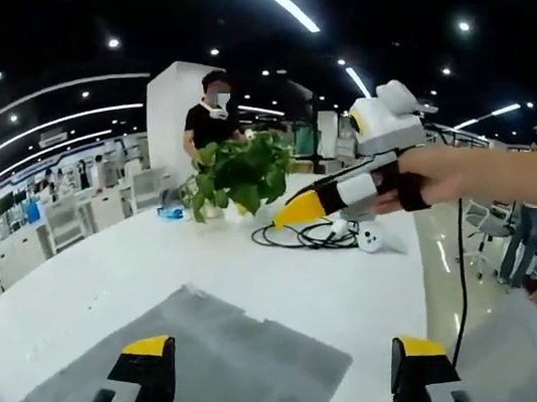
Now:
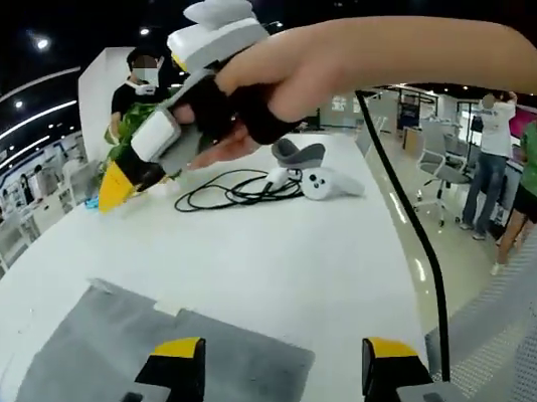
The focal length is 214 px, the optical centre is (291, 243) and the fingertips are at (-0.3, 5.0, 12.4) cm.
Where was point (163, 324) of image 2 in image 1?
[250, 326]
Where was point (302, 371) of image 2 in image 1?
[342, 368]
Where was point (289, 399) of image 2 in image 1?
[330, 384]
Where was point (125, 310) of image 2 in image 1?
[215, 312]
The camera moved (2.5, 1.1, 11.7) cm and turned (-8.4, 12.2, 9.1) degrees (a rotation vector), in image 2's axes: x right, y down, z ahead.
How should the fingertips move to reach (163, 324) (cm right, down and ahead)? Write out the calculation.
Match in image 1: (250, 326)
Lens distortion: too large to triangulate
Depth ≈ 18.8 cm
Right of the camera ≈ -13.8 cm
Down from the camera ≈ 8.7 cm
From the fingertips = (right, down, depth) - fingertips = (-13.8, 8.7, 18.8) - (-0.3, 5.0, 12.4) = (-13.5, 3.7, 6.4) cm
If I closed now, would that point be between the fingertips? no
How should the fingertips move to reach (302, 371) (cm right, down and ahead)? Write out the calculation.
Match in image 1: (342, 368)
Lens distortion: too large to triangulate
Depth ≈ 15.6 cm
Right of the camera ≈ 0.9 cm
Down from the camera ≈ 10.7 cm
From the fingertips = (right, down, depth) - fingertips = (0.9, 10.7, 15.6) - (-0.3, 5.0, 12.4) = (1.2, 5.7, 3.2) cm
If I closed now, would that point be between the fingertips? no
